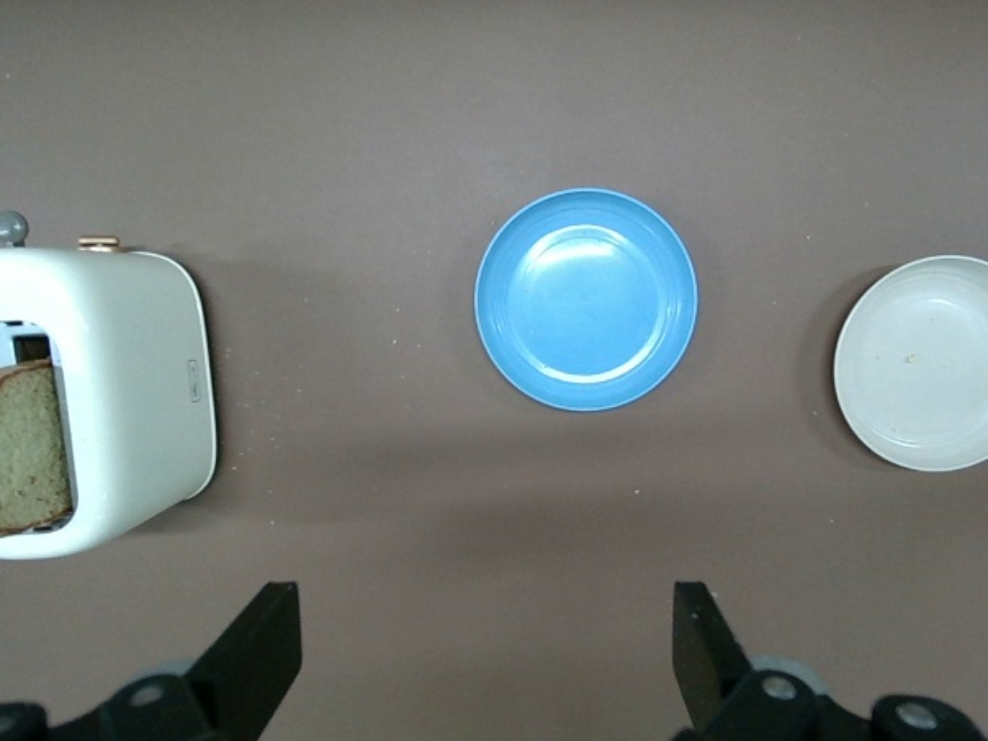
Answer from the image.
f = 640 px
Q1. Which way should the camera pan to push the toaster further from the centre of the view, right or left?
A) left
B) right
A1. B)

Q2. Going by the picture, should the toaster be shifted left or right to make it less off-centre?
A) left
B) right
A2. B)

